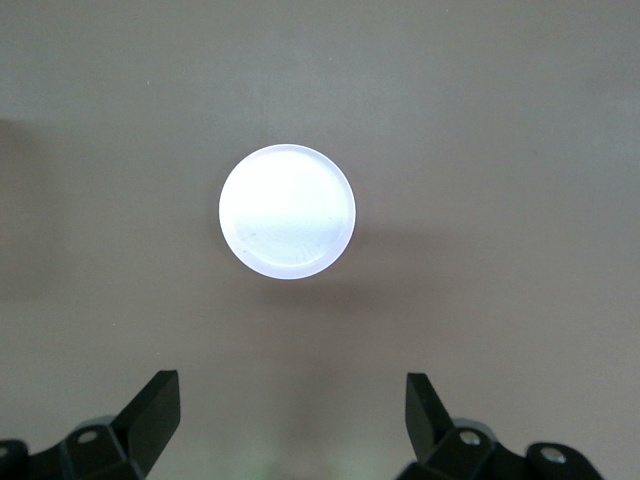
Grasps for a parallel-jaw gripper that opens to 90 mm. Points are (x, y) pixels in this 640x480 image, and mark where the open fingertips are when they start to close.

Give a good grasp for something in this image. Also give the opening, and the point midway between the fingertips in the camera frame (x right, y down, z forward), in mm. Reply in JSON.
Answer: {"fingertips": [[290, 257], [297, 282]], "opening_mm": 38, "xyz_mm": [-41, 40, 556]}

